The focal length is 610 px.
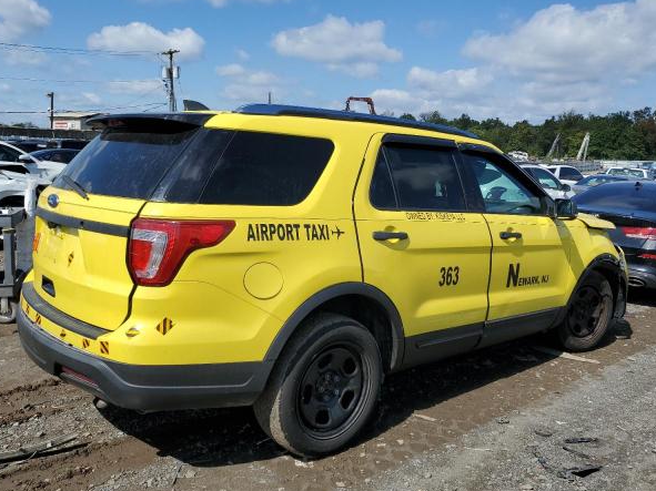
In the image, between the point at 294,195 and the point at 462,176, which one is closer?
the point at 294,195

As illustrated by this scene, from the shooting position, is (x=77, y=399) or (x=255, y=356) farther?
(x=77, y=399)

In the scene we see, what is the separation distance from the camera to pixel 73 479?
317 cm

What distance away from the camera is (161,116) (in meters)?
3.16

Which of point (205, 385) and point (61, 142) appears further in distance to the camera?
point (61, 142)

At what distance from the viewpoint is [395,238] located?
3605mm

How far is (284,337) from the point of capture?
122 inches

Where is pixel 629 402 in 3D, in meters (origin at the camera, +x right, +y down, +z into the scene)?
(2.27, 1.18, 4.58)

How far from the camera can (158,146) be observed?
124 inches

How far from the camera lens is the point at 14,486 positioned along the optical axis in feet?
10.1

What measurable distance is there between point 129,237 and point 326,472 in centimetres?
167

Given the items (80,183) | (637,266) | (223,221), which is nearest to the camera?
(223,221)

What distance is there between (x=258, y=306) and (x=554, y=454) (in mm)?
2085

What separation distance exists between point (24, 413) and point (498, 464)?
9.76 ft

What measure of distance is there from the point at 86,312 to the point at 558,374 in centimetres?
390

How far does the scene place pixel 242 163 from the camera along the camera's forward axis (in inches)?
122

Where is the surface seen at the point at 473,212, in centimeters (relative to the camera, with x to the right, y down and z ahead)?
(102, -23, 426)

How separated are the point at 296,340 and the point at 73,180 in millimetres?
1630

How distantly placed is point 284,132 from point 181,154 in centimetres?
59

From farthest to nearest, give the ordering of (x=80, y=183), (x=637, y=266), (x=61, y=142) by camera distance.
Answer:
1. (x=61, y=142)
2. (x=637, y=266)
3. (x=80, y=183)

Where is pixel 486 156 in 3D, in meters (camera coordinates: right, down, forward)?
(1.20, -0.67, 4.59)

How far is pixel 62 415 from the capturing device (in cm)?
391

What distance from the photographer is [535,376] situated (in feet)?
16.7
